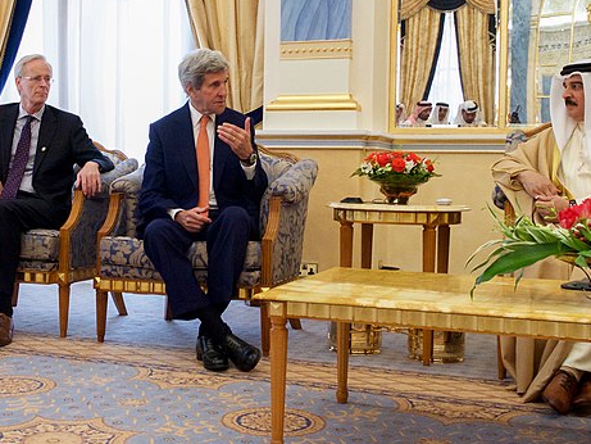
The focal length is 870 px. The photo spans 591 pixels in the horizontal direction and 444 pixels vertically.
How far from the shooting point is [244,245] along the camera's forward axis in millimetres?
3608

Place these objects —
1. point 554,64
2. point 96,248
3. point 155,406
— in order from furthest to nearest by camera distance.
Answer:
1. point 554,64
2. point 96,248
3. point 155,406

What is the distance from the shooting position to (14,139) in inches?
168

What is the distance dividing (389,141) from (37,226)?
82.3 inches

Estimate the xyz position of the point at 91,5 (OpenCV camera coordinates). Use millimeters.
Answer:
(-1442, -1530, 6035)

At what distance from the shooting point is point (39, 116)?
4.27 meters

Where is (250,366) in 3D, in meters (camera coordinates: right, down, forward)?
(-0.17, 0.55, 3.37)

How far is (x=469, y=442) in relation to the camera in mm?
2589

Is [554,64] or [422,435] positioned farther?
[554,64]

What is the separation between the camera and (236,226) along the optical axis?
11.7 feet

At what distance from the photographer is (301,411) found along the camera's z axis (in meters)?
2.85

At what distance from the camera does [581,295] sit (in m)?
2.46

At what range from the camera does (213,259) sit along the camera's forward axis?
11.8ft

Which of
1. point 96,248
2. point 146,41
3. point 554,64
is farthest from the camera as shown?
point 146,41

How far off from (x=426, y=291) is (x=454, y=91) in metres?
2.84

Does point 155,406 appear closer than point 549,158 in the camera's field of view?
Yes

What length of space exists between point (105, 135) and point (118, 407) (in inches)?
139

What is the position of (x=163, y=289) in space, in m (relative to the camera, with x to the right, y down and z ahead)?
(-0.57, 0.29, 3.72)

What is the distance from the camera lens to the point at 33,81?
13.7 feet

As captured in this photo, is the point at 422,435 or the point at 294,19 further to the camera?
the point at 294,19

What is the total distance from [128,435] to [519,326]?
1.15 m

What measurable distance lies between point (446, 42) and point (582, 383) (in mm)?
2557

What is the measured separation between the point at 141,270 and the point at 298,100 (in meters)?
1.64
